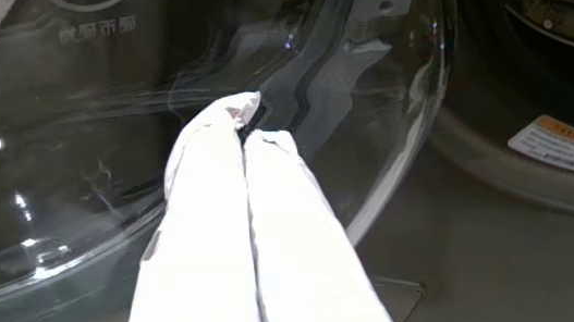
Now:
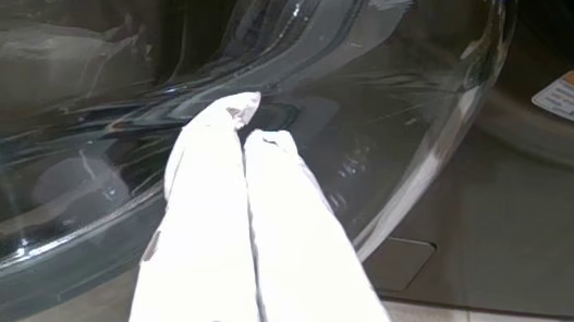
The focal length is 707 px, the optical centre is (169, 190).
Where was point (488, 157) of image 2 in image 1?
[473, 199]
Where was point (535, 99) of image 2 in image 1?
[511, 143]
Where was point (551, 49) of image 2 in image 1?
[523, 97]
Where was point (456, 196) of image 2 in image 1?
[442, 236]
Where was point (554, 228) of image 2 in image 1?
[538, 268]
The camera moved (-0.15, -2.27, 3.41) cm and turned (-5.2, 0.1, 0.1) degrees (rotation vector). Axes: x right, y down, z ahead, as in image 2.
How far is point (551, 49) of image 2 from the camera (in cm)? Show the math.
Same point in image 1: (523, 97)
Lens distortion: too large to triangulate
Depth by eye ≈ 50.1 cm
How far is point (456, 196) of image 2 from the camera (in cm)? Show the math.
Same point in image 1: (442, 236)
Lens distortion: small
Without the rotation = (442, 236) rotated by (5.2, -0.1, -0.1) degrees = (440, 171)
Shift in y = 171 - 196 = -25 px
Pixels from centre = 171 - 190 = -19 px
Depth = (focal length · move down - pixels from centre · move ahead) / shift = (707 · (-2.27) - (-19) · 3.41) / (-25) = (-1604.89 - (-64.79)) / (-25) = -1540.1 / (-25) = 61.6 cm
